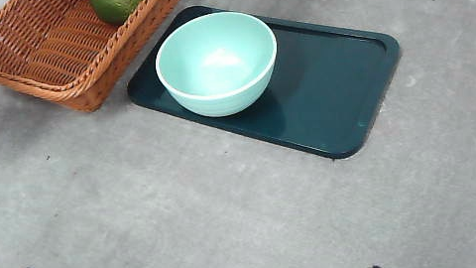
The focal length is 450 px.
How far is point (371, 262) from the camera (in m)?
0.36
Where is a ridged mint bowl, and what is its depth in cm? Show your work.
Pixel: (216, 61)
Edges: (178, 102), (260, 20)
Size in the image = sqrt((260 - 178)^2 + (102 - 20)^2) = 116 px
Actual size ≈ 12.0 cm
Distance from the camera = focal length * actual size / size in the image = 450 * 12.0 / 116 = 46.6 cm
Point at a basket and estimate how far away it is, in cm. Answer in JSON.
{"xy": [45, 47], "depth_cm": 57.7}
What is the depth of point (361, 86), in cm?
44.8
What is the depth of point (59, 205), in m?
0.45
